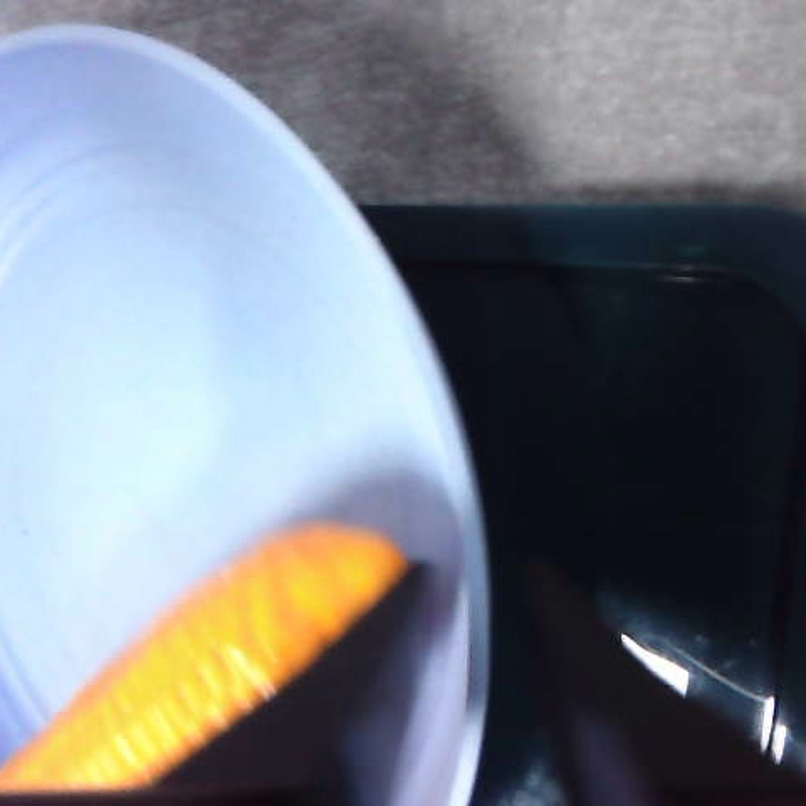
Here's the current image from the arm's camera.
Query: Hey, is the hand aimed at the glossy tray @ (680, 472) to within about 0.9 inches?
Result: No.
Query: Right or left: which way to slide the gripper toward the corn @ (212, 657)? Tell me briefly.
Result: Pretty sure it's left.
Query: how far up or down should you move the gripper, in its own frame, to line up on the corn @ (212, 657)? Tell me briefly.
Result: Just 0.2 inches down.
